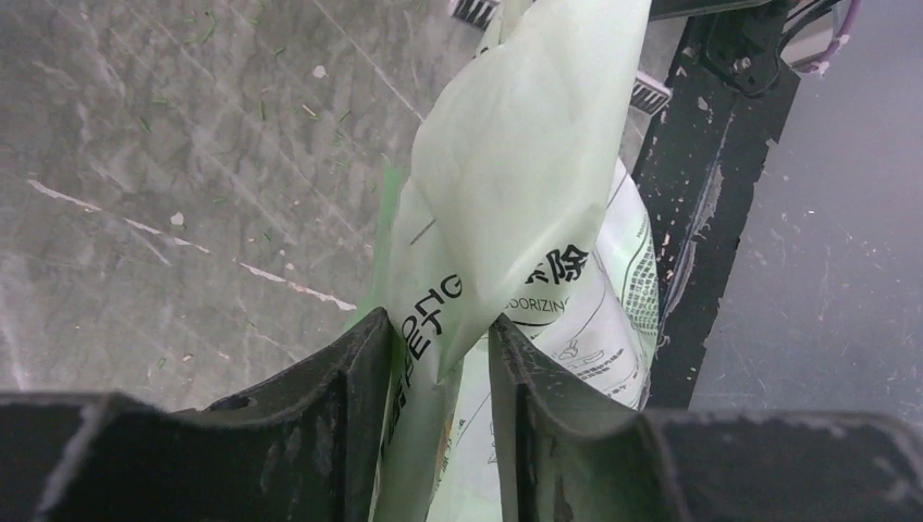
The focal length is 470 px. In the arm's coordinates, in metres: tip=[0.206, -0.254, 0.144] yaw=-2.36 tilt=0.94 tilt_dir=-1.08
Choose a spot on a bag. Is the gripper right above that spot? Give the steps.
Bag: pixel (494, 252)
Where the gripper would land: (441, 318)
Error right in the image ≈ 0.002 m
Error up in the image ≈ 0.021 m
Image right, in the arm's axes = (cos(yaw), sin(yaw)) = (cos(-2.36), sin(-2.36)) = (-0.710, -0.704)
Image up, in the arm's axes = (-sin(yaw), cos(yaw)) = (0.704, -0.710)
Move = error right · image right + error up · image up = 0.002 · (-0.710, -0.704) + 0.021 · (0.704, -0.710) = (0.013, -0.016) m
Goal = tip + move = (0.206, -0.254) + (0.013, -0.016) = (0.219, -0.270) m
Distance to move = √(0.013² + (-0.016)²) = 0.021 m
Lined up (within 0.02 m)? 0.021 ≥ 0.02, so no
